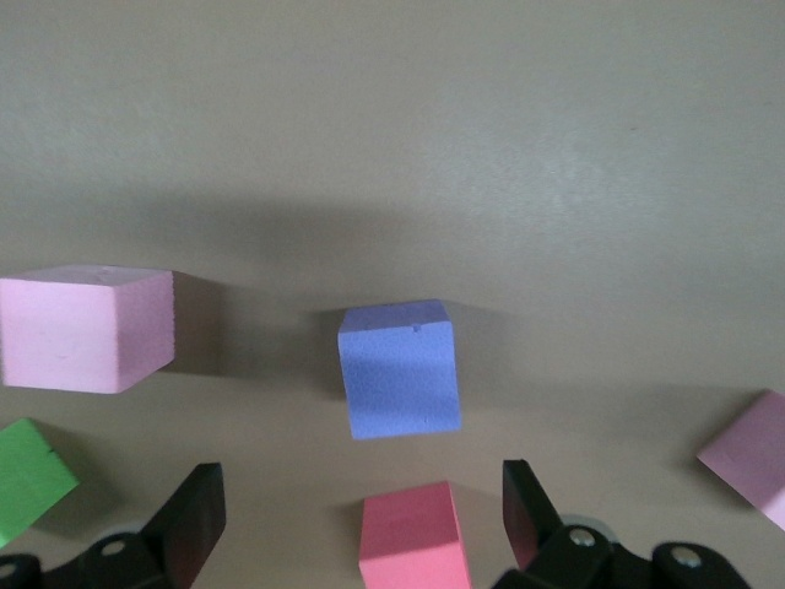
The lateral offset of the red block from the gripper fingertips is 23 mm right.
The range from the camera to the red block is 275 mm.
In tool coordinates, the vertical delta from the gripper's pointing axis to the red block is 95 mm down.
